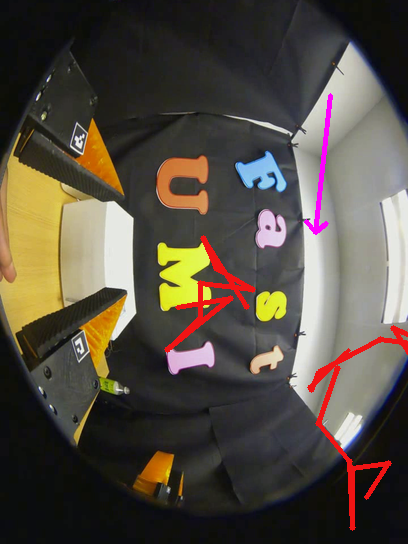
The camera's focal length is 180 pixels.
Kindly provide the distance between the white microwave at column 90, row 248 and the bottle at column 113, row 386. Measured point to point, the white microwave at column 90, row 248 and the bottle at column 113, row 386 are 51.8 centimeters apart.
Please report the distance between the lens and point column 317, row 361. In this image, the depth of point column 317, row 361 is roughly 138.2 centimeters.
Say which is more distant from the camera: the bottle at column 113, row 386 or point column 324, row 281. In this photo, of the bottle at column 113, row 386 and point column 324, row 281, the more distant one is point column 324, row 281.
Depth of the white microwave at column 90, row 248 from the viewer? Seen from the camera, the white microwave at column 90, row 248 lies at a depth of 38.0 centimeters.
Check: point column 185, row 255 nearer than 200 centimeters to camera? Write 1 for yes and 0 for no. 1
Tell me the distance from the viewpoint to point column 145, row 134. By my estimate, point column 145, row 134 is 68.9 centimeters from the camera.
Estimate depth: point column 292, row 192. The distance from the camera to point column 292, row 192 is 93.1 centimeters.
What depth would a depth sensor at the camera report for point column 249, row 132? The depth of point column 249, row 132 is 79.7 centimeters.
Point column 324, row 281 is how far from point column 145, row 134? Point column 324, row 281 lies at a distance from point column 145, row 134 of about 210.7 centimeters.
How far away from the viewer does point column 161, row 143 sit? The depth at point column 161, row 143 is 71.4 centimeters.
